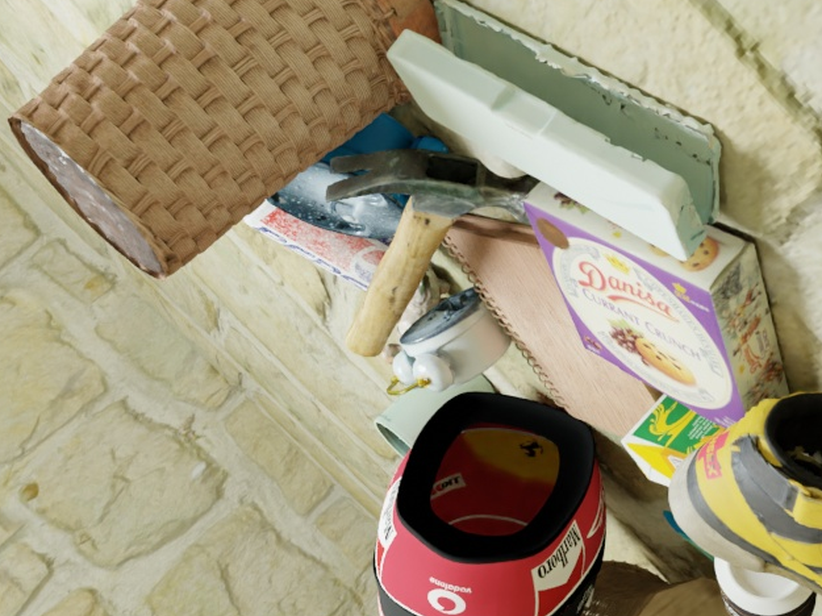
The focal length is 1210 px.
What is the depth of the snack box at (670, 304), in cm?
71.2
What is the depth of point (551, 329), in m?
0.888
